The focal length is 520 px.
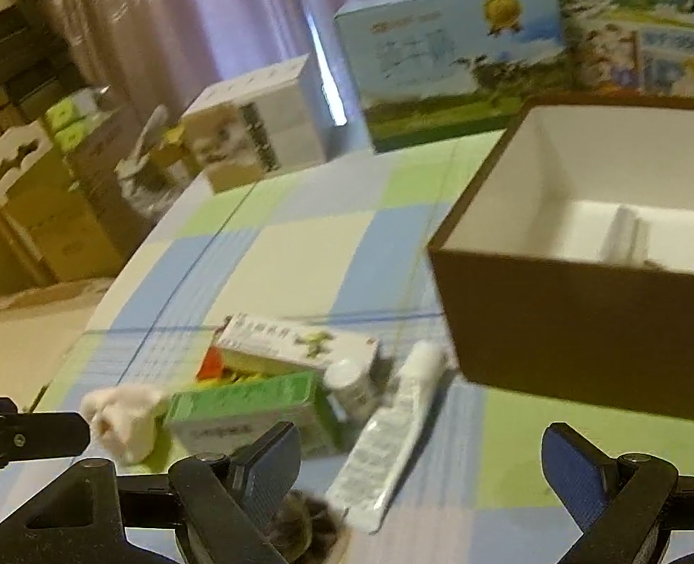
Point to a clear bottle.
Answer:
[352, 390]

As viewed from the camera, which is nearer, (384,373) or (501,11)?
(384,373)

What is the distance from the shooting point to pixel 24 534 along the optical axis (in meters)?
0.061

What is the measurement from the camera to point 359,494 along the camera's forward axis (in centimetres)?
31.8

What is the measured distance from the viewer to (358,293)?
1.604 ft

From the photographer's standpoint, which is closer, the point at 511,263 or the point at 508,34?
the point at 511,263

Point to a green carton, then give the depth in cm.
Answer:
(249,413), 33.5 cm

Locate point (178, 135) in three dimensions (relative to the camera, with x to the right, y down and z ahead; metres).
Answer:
(-0.429, -0.367, 1.243)

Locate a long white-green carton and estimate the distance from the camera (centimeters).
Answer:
(296, 345), 40.0 centimeters

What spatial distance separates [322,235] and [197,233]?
0.678 feet

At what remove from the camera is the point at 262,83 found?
2.276ft

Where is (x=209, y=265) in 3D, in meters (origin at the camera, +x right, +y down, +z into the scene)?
(-0.165, -0.020, 0.618)

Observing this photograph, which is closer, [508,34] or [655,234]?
[655,234]

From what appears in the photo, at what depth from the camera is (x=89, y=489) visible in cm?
7.8

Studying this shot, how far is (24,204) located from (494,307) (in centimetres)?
137.0

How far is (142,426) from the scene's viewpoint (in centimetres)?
39.0

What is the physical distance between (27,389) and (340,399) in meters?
1.079

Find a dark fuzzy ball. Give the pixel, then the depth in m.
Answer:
(299, 527), 0.284 m

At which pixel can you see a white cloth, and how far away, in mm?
[123,416], 378 mm

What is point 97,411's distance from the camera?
389 millimetres

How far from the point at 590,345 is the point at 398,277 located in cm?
23.2

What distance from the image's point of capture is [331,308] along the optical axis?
484mm
